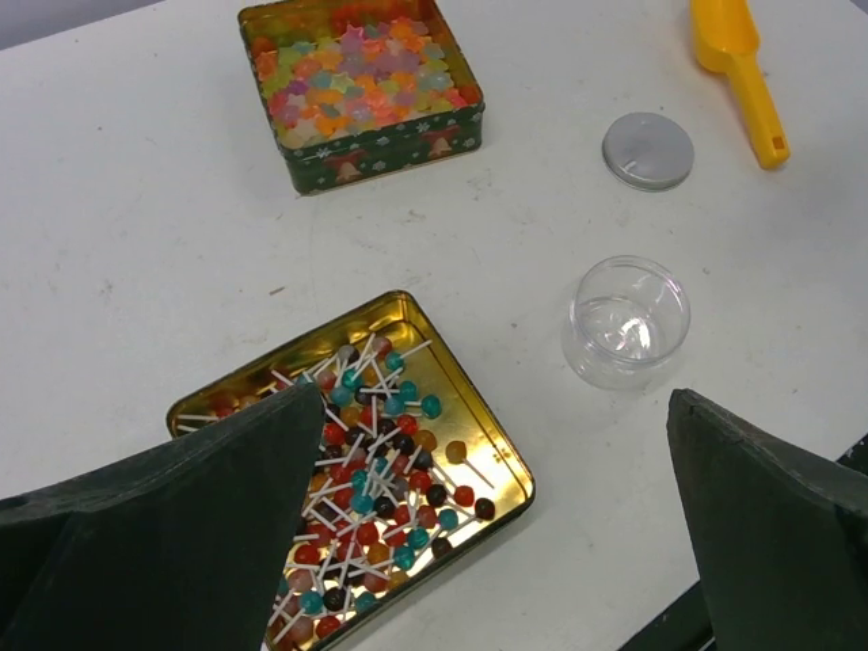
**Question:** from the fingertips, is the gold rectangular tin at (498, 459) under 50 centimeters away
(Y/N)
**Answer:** Y

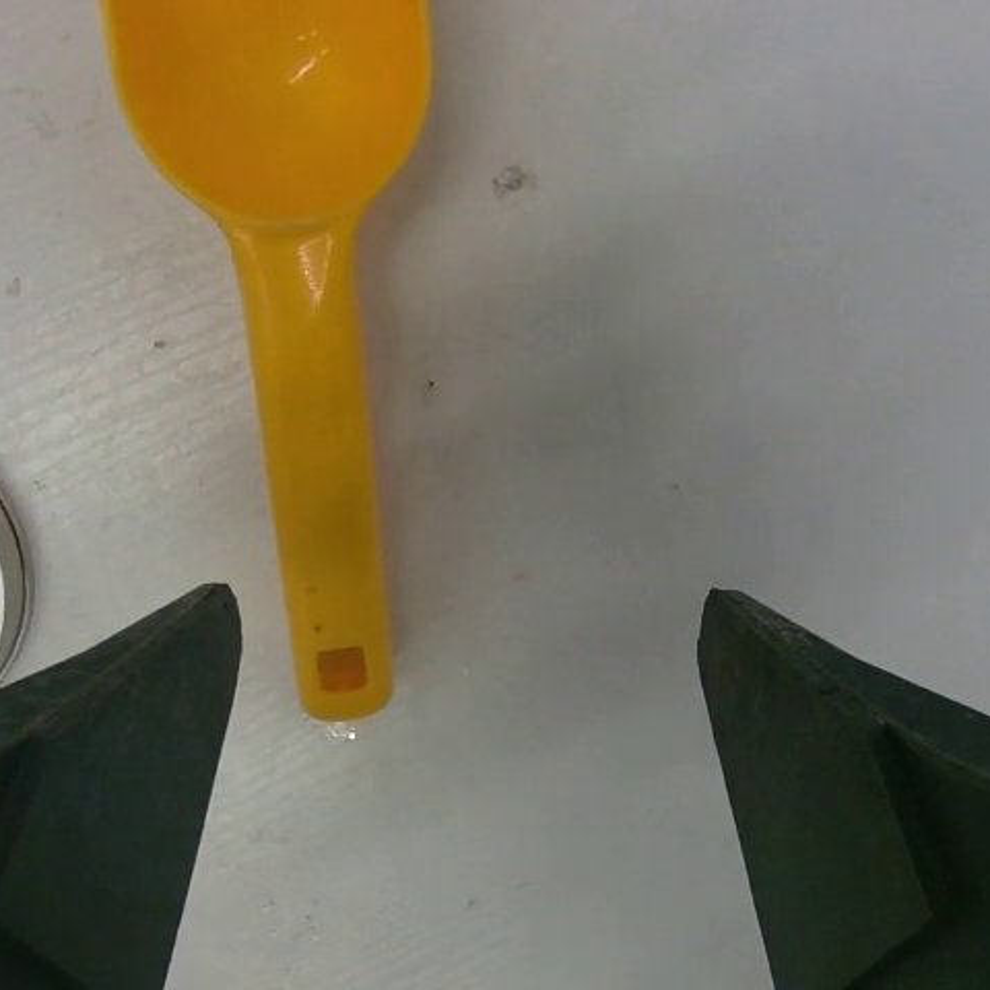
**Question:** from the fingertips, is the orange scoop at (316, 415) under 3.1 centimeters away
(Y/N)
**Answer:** N

